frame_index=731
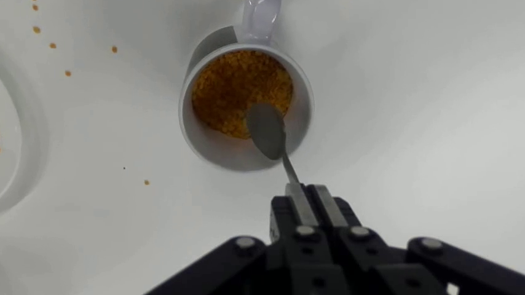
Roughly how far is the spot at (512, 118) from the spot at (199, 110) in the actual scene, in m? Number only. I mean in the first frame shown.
0.282
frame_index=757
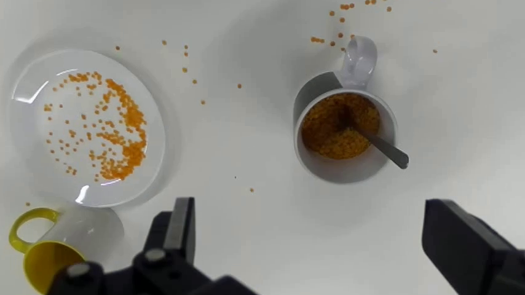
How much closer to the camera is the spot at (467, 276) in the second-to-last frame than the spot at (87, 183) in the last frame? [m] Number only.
0.403
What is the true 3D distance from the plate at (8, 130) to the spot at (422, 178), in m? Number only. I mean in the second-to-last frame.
0.373
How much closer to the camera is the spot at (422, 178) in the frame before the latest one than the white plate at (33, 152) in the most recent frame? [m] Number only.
0.069
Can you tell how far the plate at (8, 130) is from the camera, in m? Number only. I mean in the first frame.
0.365
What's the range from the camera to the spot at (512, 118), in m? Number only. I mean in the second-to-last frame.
0.419
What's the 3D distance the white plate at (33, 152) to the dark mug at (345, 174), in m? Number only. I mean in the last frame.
0.352
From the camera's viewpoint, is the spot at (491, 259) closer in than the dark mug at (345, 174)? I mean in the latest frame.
Yes.
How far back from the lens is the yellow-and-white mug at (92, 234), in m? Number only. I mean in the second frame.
0.482
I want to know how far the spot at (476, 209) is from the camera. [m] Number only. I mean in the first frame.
0.455
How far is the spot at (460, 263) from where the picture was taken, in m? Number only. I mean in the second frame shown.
0.145
